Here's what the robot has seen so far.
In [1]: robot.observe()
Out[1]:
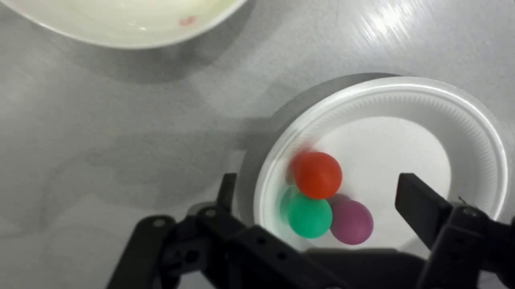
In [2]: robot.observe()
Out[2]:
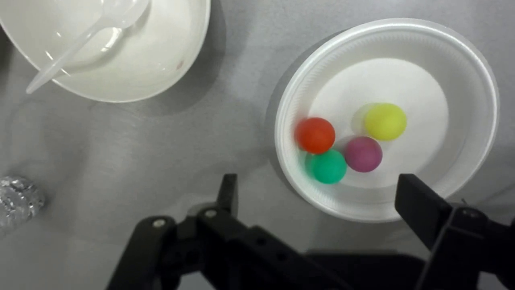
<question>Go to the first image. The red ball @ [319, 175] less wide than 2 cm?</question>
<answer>no</answer>
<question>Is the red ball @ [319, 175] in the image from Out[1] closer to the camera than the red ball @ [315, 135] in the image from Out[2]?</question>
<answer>yes</answer>
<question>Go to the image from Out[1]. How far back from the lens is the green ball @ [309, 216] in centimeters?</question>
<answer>24.7 cm</answer>
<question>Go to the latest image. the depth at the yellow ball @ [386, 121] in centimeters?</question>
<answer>30.0 cm</answer>
